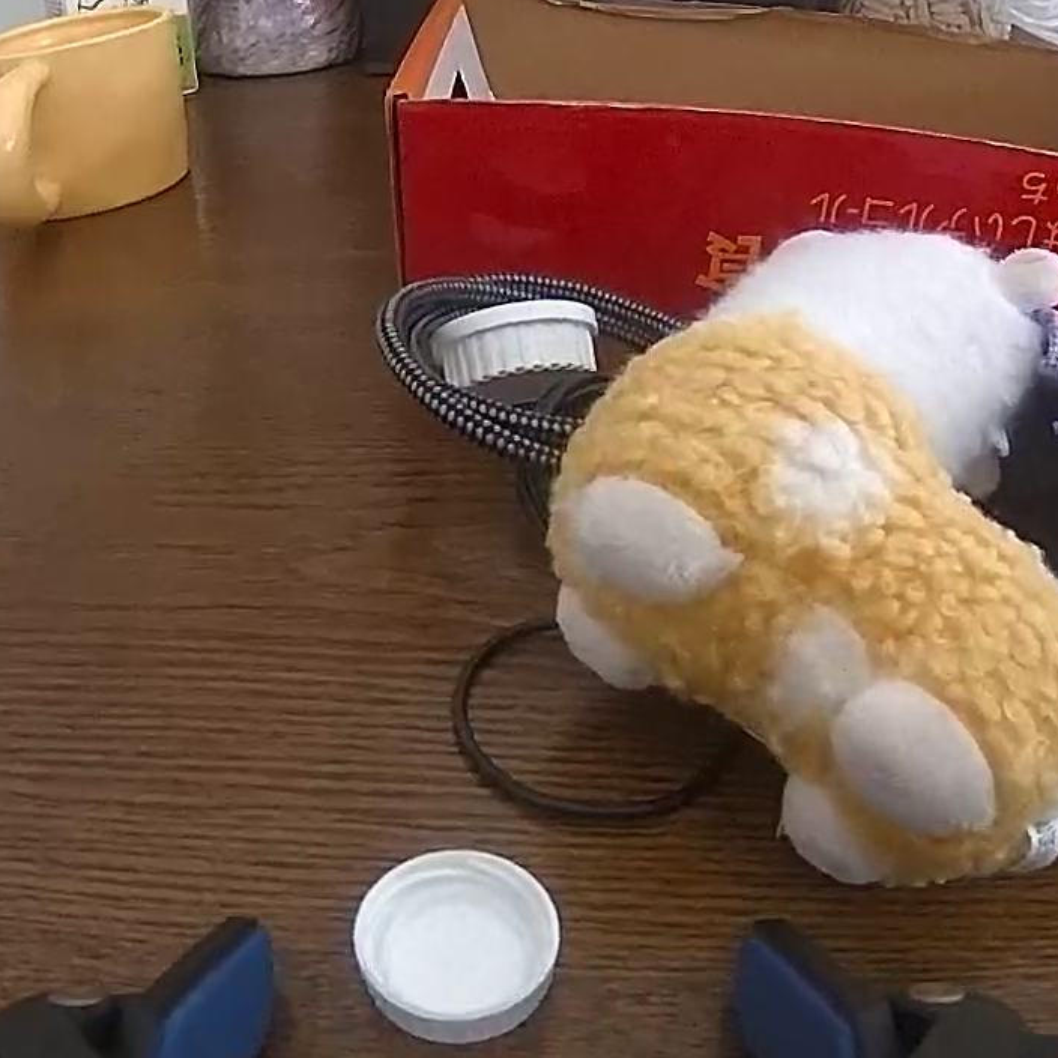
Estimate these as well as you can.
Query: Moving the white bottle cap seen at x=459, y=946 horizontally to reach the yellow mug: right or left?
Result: left
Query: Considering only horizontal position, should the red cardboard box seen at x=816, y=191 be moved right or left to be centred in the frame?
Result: left
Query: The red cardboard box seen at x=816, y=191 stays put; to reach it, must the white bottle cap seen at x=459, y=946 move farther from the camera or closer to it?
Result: farther
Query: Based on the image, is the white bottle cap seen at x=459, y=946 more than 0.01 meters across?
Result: yes
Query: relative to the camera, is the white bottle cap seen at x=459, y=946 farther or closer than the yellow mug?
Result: closer
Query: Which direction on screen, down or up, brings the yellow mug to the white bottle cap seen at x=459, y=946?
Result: down
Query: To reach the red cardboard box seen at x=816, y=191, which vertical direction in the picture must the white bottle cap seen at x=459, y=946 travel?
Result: up
